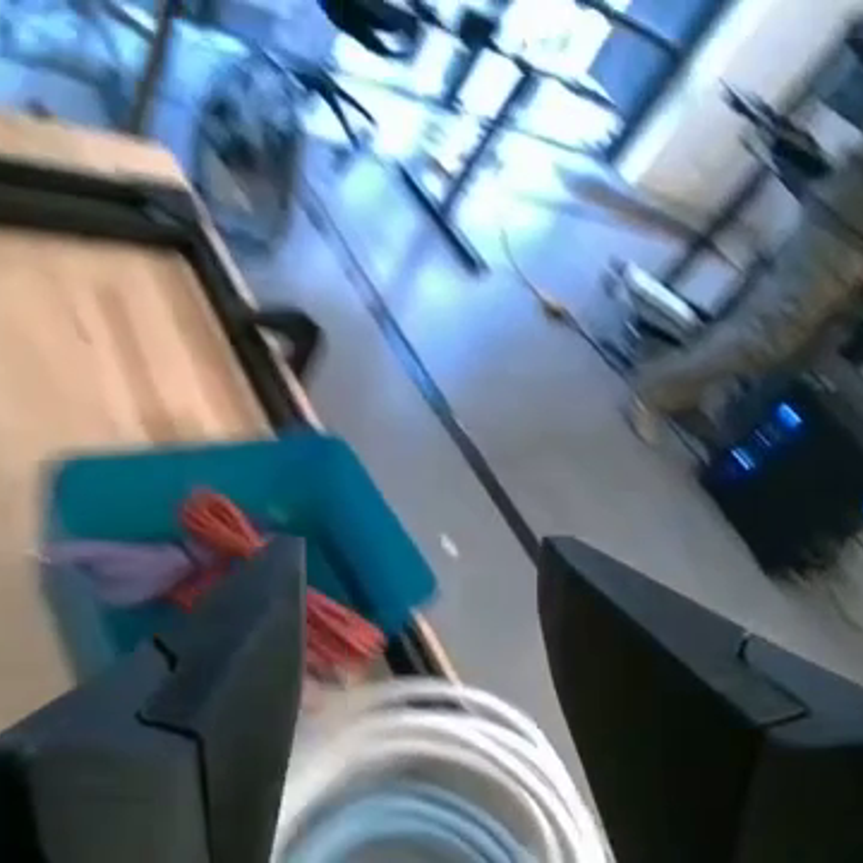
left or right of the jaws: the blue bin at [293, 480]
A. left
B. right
A
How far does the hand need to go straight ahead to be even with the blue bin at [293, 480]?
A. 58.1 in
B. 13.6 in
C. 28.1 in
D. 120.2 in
B
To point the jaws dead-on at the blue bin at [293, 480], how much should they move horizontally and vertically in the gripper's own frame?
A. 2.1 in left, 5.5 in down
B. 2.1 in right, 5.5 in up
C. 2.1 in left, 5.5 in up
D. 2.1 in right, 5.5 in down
A
